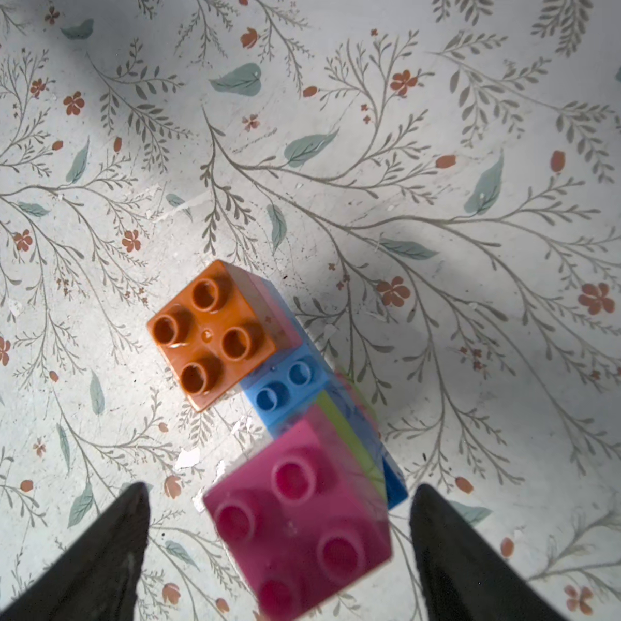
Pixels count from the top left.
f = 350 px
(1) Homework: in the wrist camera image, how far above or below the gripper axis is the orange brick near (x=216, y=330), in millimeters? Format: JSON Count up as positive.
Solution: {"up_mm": 36}
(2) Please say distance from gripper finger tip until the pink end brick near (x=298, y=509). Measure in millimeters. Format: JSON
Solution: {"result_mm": 25}
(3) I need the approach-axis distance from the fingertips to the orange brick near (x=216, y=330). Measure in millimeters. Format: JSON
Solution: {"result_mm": 25}
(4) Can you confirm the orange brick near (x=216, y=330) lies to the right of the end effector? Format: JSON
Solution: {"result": false}
